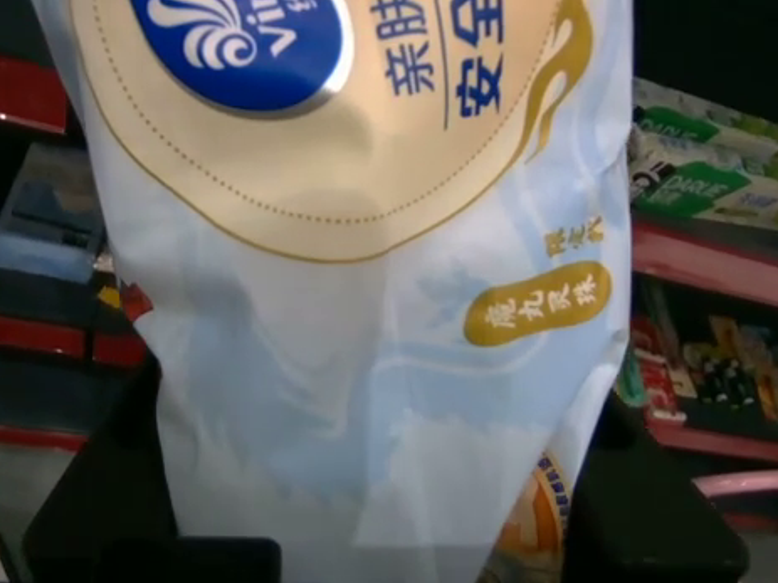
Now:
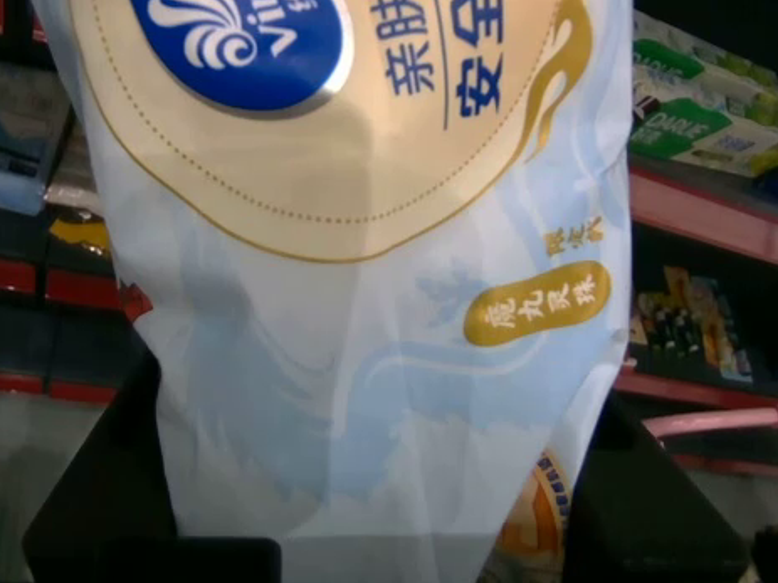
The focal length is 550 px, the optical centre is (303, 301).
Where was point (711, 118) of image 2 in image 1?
[729, 178]
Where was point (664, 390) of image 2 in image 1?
[717, 445]
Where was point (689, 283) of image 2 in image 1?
[738, 332]
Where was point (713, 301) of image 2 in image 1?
[766, 351]
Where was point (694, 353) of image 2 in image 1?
[749, 406]
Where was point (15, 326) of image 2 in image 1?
[64, 386]
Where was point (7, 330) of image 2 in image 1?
[56, 389]
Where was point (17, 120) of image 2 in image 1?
[71, 196]
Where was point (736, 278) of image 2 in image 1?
out of view
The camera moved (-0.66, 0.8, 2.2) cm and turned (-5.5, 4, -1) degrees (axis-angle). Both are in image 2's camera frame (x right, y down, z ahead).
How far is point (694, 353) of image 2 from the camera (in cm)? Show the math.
In image 1: (749, 406)
Lens distortion: small
Without the rotation = (749, 406) rotated by (5.5, -4, 1) degrees = (682, 355)
Disparity in x = 682 - 694 = -12 px
Pixels from centre = 682 - 303 = 379 px
Depth = (focal length * move right - pixels from centre * move ahead) / disparity = (550 * (-0.66) - 379 * 2.2) / (-12) = (-363 - 833.8) / (-12) = -1196.8 / (-12) = 99.7 cm
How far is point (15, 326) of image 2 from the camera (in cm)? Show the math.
In image 1: (64, 386)
Lens distortion: small
Without the rotation = (64, 386) rotated by (5.5, -4, 1) degrees = (18, 330)
Disparity in y = 330 - 326 = 4 px, too small to triangulate
Depth by eye: about 97.6 cm
